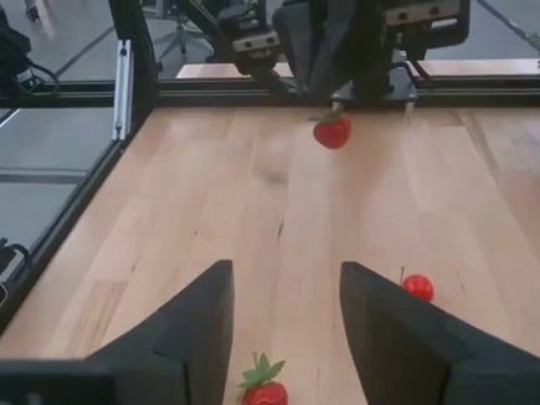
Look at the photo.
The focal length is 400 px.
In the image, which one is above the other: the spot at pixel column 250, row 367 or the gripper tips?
the gripper tips

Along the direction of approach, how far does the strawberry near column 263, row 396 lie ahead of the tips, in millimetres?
114

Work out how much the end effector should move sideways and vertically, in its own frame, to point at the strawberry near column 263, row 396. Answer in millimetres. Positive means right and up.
[1, -147]

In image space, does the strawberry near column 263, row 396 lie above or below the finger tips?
below

